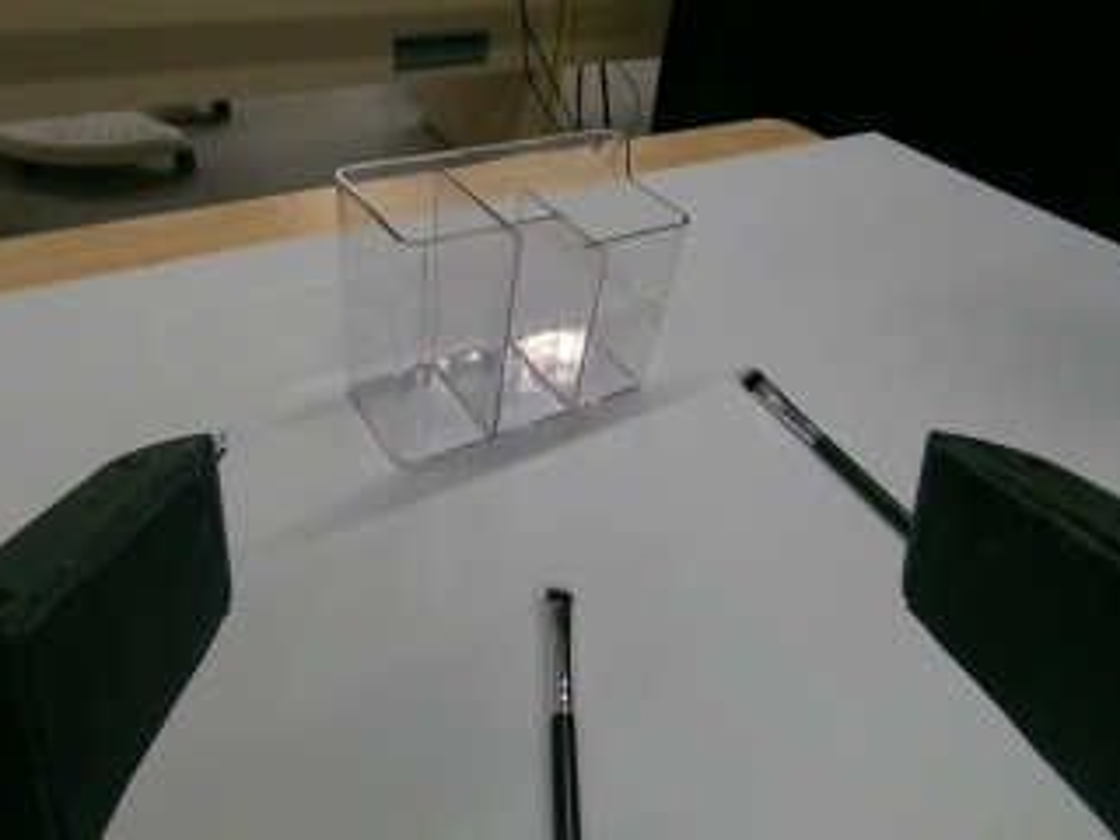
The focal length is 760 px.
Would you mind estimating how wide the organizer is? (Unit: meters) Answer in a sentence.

Width-wise, the organizer comes in at 0.132 m.

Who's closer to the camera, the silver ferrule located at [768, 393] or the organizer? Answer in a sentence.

Measured from the camera, the closer of the silver ferrule located at [768, 393] and the organizer is the organizer.

